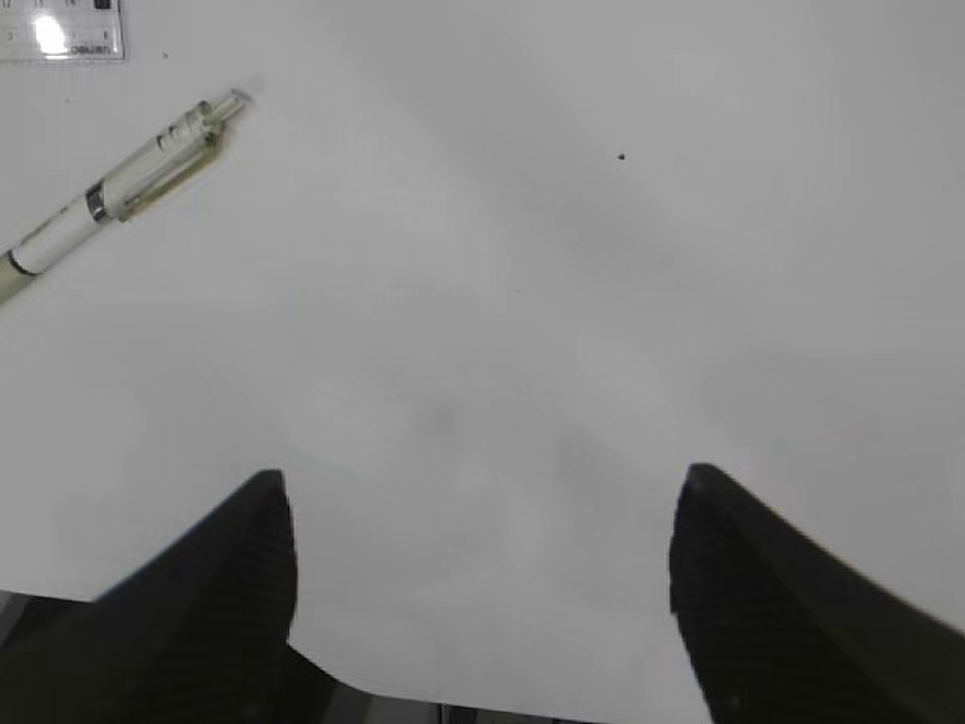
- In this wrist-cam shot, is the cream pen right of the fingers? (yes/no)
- No
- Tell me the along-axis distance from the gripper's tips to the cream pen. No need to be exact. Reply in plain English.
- That'd be 147 millimetres.
